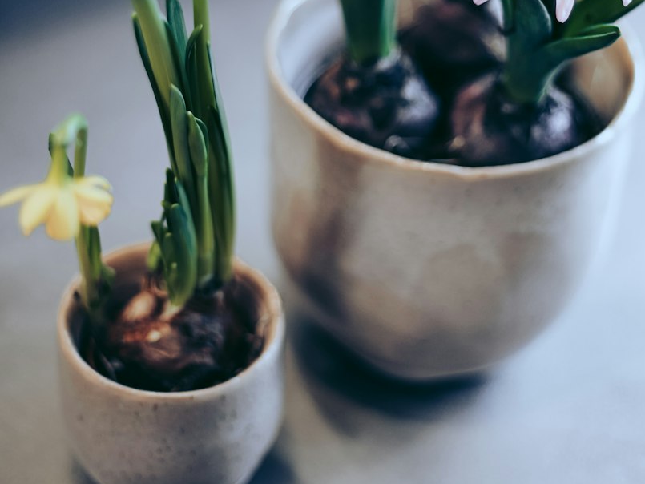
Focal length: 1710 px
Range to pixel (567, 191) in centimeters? around 69 cm
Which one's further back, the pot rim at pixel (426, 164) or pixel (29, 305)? pixel (29, 305)
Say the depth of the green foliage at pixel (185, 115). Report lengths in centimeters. around 64 cm
